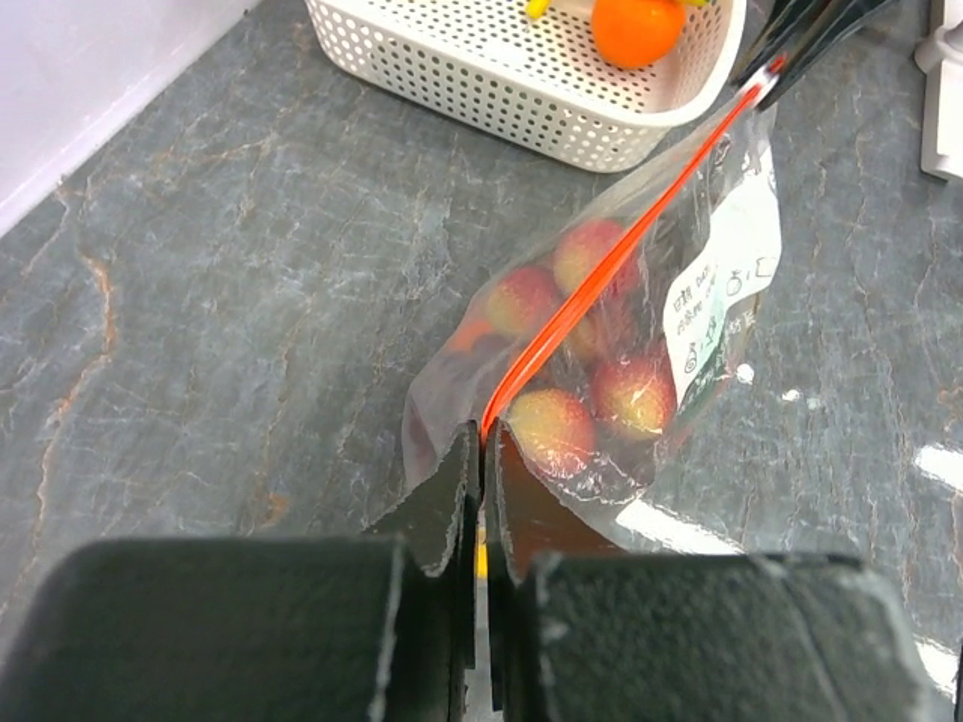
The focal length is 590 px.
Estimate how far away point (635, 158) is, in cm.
47.1
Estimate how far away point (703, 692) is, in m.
0.029
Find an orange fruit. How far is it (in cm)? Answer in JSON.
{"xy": [637, 26], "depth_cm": 49.1}
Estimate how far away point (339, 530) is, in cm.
36.0
